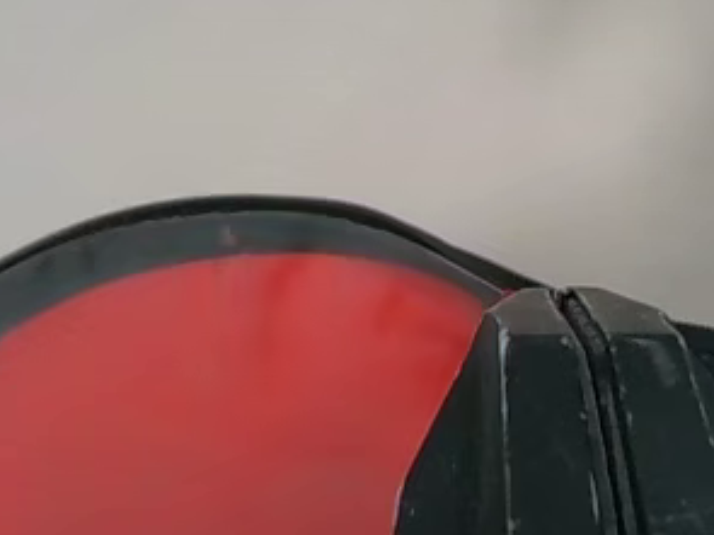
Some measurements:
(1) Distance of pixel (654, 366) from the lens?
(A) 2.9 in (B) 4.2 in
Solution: A
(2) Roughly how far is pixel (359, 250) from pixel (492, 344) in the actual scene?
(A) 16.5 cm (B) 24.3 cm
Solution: A
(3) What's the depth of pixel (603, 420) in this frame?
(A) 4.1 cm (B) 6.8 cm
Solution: B
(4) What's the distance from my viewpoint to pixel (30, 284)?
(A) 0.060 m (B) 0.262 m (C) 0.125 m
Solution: B
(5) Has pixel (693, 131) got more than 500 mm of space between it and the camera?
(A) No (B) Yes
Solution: A
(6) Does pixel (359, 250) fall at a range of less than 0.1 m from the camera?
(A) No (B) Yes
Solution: A
